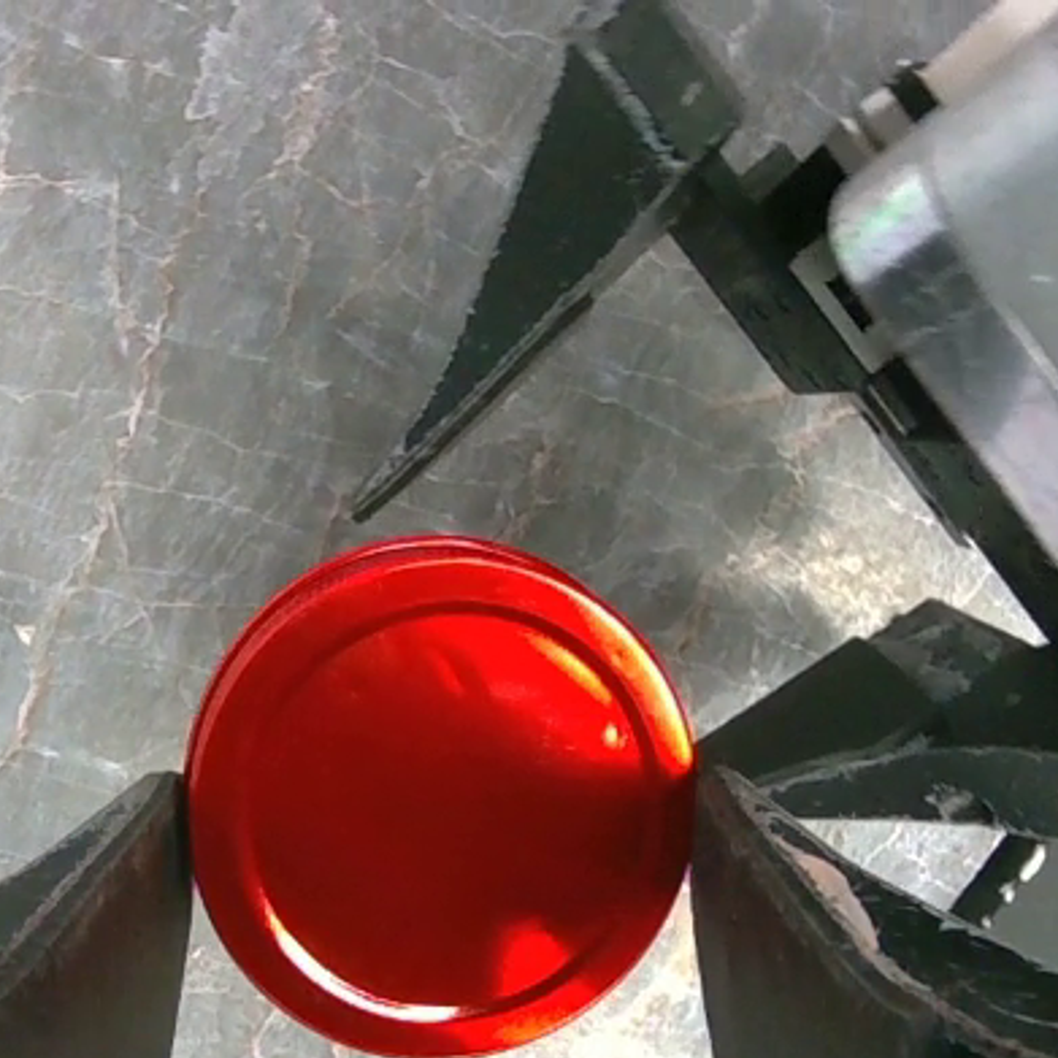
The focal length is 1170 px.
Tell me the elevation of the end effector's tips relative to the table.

0.115 meters.

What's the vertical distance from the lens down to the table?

0.262 meters.

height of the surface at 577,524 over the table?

0.000 meters.

